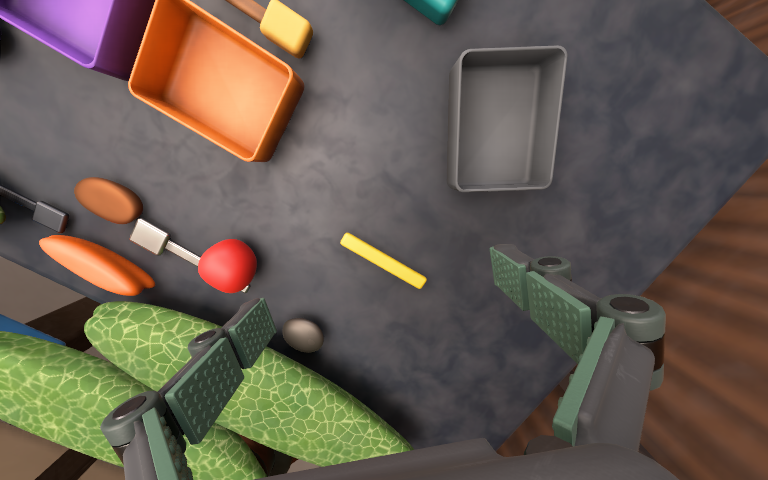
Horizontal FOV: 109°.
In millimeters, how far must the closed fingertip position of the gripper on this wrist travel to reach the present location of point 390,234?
178

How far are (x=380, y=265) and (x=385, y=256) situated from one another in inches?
0.52

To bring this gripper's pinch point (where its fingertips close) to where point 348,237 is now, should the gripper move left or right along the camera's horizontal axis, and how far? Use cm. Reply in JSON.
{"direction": "left", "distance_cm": 4.0}

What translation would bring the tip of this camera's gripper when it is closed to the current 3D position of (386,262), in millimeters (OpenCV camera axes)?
(6, -3, 173)

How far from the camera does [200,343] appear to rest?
0.127 meters

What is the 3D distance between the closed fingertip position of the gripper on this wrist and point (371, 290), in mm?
197

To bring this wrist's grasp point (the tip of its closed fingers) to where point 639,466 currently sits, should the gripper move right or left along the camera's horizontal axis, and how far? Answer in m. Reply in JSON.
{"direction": "right", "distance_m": 0.034}

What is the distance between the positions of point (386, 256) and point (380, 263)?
0.038 feet

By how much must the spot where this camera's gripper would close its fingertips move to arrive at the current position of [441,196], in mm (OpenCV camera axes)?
(72, -83, 161)

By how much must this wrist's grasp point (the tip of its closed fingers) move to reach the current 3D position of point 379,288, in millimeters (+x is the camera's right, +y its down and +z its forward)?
(-3, 33, 192)

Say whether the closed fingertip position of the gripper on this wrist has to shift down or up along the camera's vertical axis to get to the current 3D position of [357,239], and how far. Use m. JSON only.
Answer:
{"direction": "up", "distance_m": 0.032}

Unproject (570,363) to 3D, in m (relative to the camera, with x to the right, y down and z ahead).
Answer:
(0.266, 0.176, 0.391)

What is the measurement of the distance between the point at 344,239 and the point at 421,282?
111 millimetres

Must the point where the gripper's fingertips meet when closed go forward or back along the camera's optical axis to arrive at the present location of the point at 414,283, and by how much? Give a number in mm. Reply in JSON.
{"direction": "forward", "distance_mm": 181}

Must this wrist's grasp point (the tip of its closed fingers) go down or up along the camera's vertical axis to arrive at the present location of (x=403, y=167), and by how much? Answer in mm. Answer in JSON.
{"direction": "up", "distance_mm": 116}

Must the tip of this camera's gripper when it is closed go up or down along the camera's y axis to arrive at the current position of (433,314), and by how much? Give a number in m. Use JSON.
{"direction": "down", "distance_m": 0.070}

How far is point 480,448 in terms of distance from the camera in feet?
0.146

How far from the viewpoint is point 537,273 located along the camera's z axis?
0.118 meters

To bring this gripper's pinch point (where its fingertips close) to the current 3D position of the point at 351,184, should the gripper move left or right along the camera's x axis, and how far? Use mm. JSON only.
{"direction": "left", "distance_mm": 35}

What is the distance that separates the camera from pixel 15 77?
29.4cm
